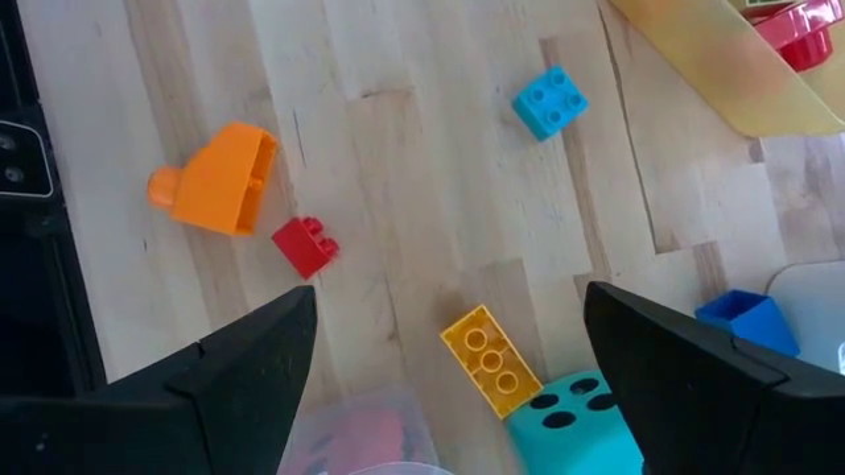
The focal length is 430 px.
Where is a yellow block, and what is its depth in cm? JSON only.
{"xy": [491, 355], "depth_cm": 26.1}
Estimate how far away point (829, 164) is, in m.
0.287
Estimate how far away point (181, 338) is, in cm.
27.3
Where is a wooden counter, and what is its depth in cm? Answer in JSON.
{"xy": [395, 198], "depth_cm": 27.8}
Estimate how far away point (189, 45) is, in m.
0.274
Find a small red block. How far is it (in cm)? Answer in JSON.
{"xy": [304, 247], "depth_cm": 24.4}
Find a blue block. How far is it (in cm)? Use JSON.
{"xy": [551, 102], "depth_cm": 26.1}
